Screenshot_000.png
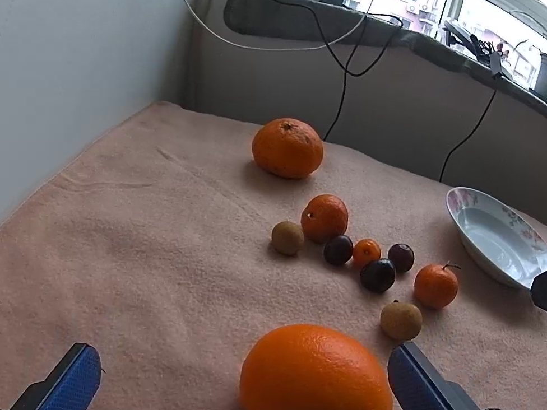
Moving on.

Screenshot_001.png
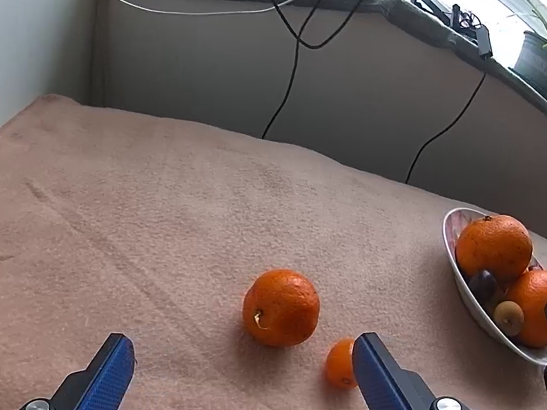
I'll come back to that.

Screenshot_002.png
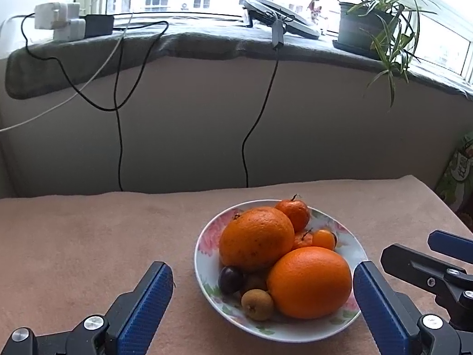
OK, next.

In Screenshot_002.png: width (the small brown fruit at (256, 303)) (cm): 2.6
